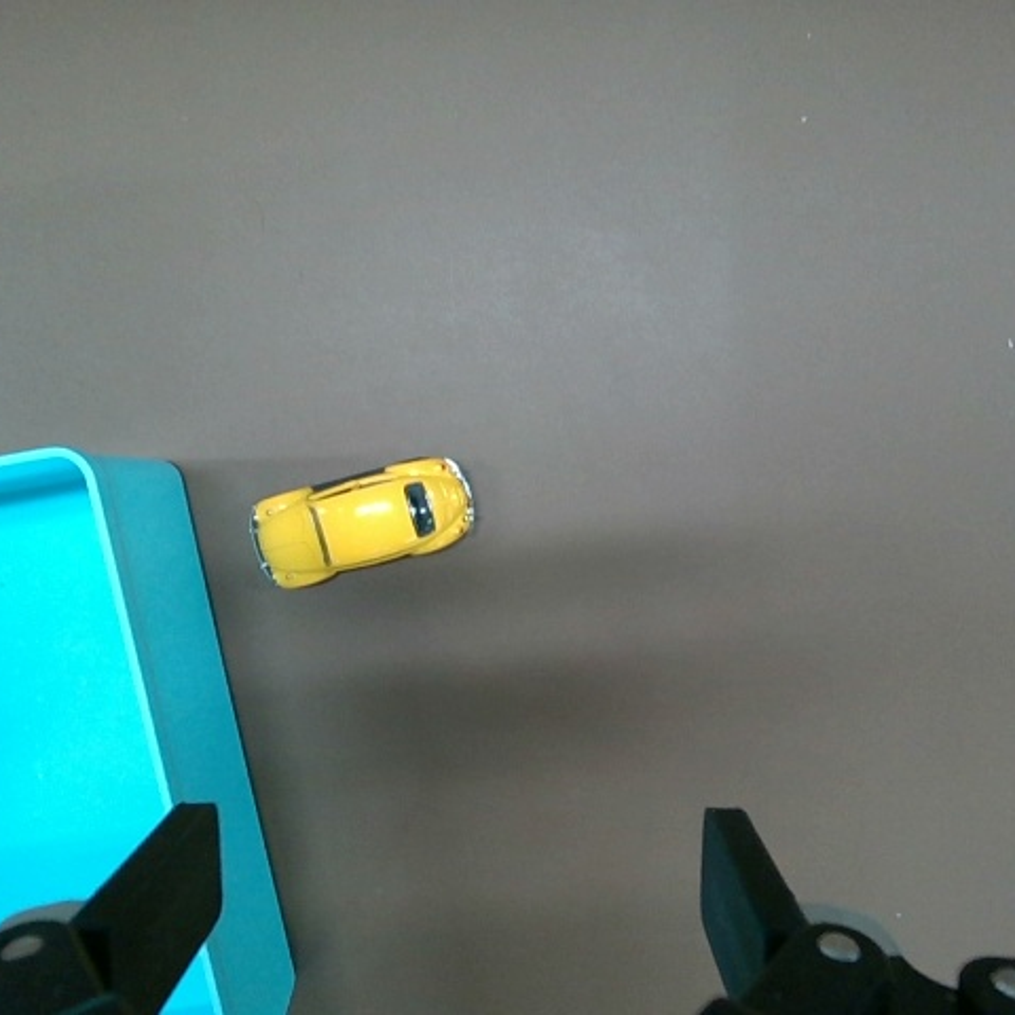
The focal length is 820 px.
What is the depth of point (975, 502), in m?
0.416
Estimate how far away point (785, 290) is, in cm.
40.4
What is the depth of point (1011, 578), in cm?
42.1
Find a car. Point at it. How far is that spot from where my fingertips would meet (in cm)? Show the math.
Where the fingertips would meet: pixel (464, 826), depth ≈ 16.4 cm
Car: pixel (362, 523), depth ≈ 39.2 cm
Forward = object depth − fingertip depth = 39.2 − 16.4 = 22.8 cm
Right of the fingertips ≈ -6.3 cm
Down from the fingertips ≈ -5.9 cm
Total distance = √(forward² + right² + down²) = √(22.8² + (-6.3)² + (-5.9)²) = 24.4 cm
